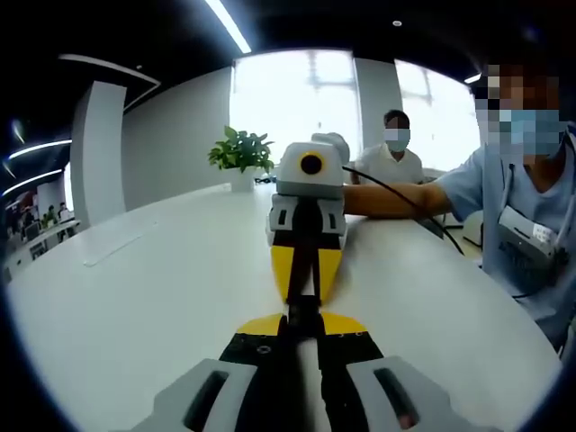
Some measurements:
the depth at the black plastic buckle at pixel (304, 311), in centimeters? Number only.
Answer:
12.8
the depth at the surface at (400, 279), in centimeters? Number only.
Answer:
16.8
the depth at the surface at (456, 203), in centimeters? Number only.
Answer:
28.0
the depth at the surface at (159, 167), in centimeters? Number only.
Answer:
235.5
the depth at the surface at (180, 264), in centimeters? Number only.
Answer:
21.6
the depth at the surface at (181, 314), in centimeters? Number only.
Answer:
12.9
